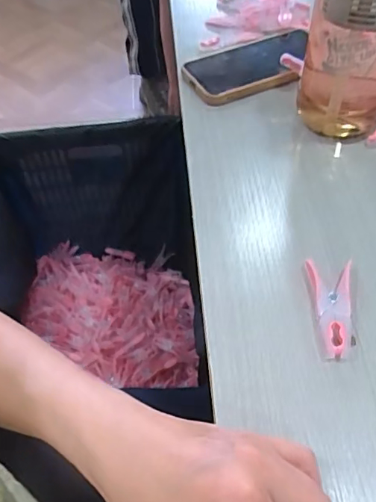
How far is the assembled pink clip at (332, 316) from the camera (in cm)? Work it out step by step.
Edges: (307, 259), (341, 359)
Actual size ≈ 7.4 cm
Size in pixels = √((341 - 307)² + (359 - 259)²) = 106 px
Focal length ≈ 490 px
Depth = focal length · actual size / size in pixels = 490 · 7.4 / 106 = 34.2 cm
